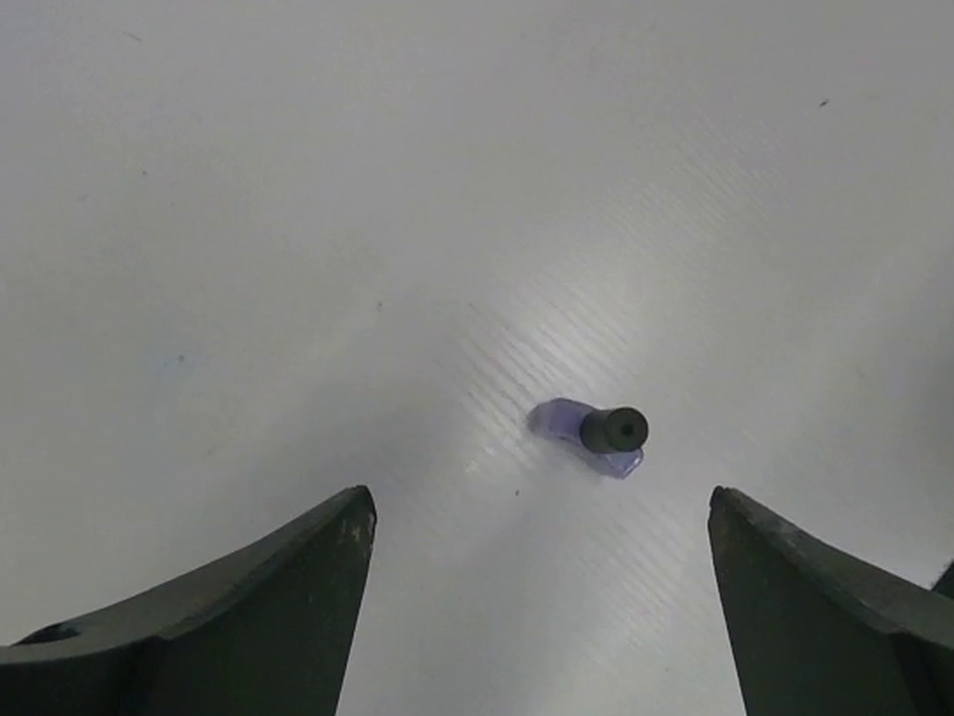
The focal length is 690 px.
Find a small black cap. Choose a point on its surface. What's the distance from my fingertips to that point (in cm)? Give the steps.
Where the fingertips would meet: at (539, 502), depth ≈ 14.9 cm
Small black cap: at (608, 430), depth ≈ 22.5 cm
Ahead = object depth - fingertip depth = 22.5 - 14.9 = 7.6 cm
Right of the fingertips ≈ 2.1 cm
Down from the fingertips ≈ -1.5 cm
Total distance = sqrt(ahead^2 + right^2 + down^2) = sqrt(7.6^2 + 2.1^2 + (-1.5)^2) = 8.0 cm
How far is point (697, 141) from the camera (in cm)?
29.5
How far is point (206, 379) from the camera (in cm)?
26.4
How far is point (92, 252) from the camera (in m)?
0.26
